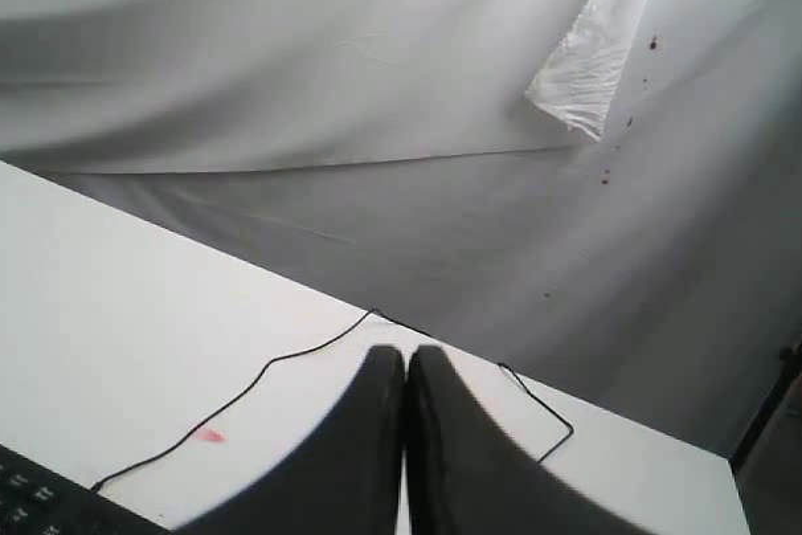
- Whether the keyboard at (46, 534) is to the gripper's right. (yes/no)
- no
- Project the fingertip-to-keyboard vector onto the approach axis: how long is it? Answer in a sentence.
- The keyboard is 20.4 cm ahead.
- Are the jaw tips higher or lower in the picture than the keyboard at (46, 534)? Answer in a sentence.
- In the picture, the jaw tips appear higher than the keyboard at (46, 534).
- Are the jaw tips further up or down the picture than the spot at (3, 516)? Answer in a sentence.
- The jaw tips are further up in the picture.
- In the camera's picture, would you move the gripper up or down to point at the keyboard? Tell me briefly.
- Down, as the camera sees it.
